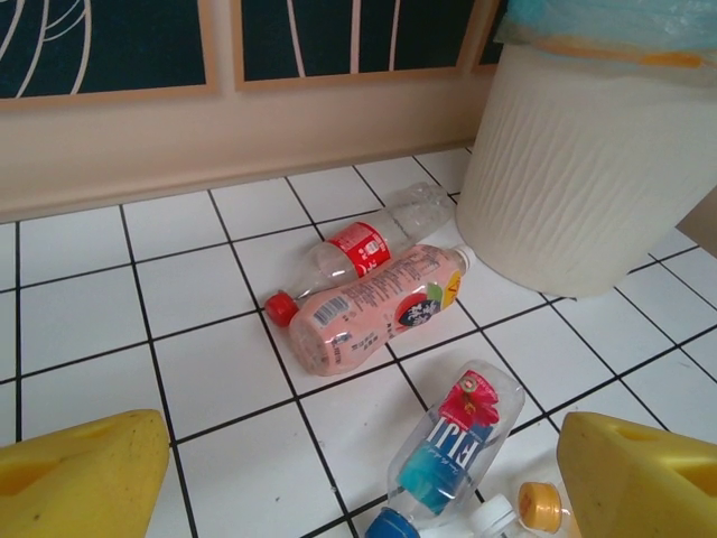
In terms of distance to the camera, which is greater: the pink bottle @ <375, 308> or the blue-labelled bottle @ <465, 443>?
[a] the blue-labelled bottle [b] the pink bottle

b

How far apart, point to point, are the pink bottle @ <375, 308> and the blue-labelled bottle @ <465, 443>?
[a] 19.6 centimetres [b] 30.2 centimetres [c] 12.7 centimetres [d] 46.4 centimetres

c

Okay, pixel <627, 73> versus the cream bin wall @ <583, 168>: which one's closer to the camera?
[a] pixel <627, 73> [b] the cream bin wall @ <583, 168>

a

